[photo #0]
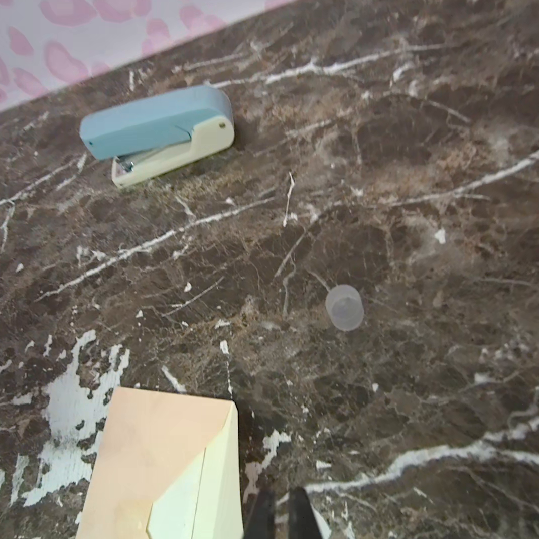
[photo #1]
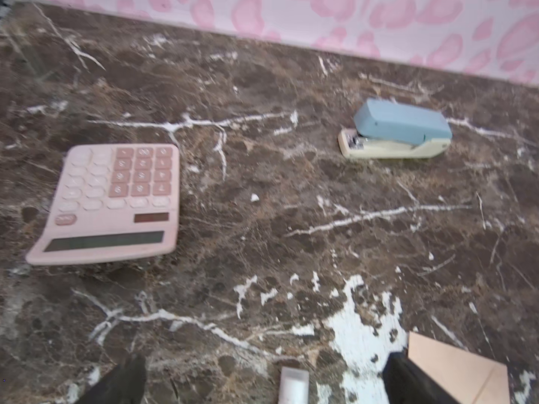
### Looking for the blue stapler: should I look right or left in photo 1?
Right

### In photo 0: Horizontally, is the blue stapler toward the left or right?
Left

